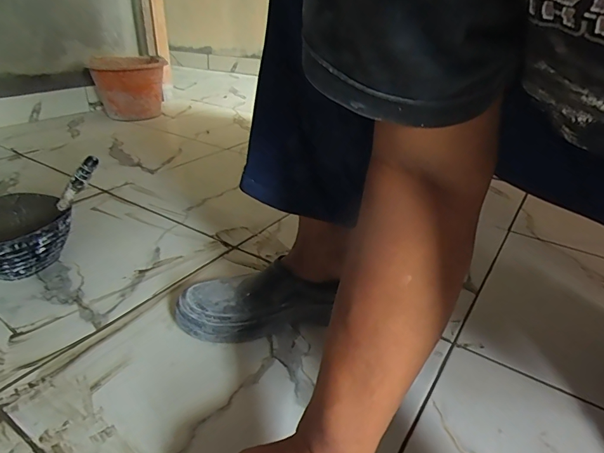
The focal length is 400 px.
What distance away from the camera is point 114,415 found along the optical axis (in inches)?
17.32

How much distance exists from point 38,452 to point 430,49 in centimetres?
49.7

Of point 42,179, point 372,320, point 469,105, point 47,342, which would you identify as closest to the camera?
point 469,105

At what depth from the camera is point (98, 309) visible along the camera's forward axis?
23.38 inches

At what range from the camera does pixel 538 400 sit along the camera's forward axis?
0.477m

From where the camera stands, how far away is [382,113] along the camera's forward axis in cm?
24.9

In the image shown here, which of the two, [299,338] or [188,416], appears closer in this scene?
[188,416]

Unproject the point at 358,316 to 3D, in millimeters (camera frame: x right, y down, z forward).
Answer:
(41, 65, 293)

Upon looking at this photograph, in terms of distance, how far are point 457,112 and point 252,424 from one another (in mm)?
377

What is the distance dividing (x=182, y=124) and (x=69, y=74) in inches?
21.35

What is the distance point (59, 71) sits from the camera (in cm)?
155.4

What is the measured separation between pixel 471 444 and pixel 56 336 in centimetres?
52.8

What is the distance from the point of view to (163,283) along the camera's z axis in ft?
2.133

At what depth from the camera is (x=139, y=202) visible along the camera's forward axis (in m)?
0.919

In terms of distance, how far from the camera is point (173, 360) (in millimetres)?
510

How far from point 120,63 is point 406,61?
1634 millimetres

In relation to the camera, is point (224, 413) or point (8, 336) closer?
point (224, 413)

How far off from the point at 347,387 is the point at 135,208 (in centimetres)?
73.0

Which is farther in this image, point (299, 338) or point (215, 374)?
point (299, 338)

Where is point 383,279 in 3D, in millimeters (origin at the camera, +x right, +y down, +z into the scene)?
(57, 37, 283)

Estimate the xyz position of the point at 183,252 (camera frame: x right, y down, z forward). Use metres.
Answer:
(-0.216, 0.048, 0.733)

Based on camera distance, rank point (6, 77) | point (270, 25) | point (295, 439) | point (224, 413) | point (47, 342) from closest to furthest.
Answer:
point (295, 439) → point (270, 25) → point (224, 413) → point (47, 342) → point (6, 77)

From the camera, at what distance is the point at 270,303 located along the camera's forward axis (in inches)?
20.74
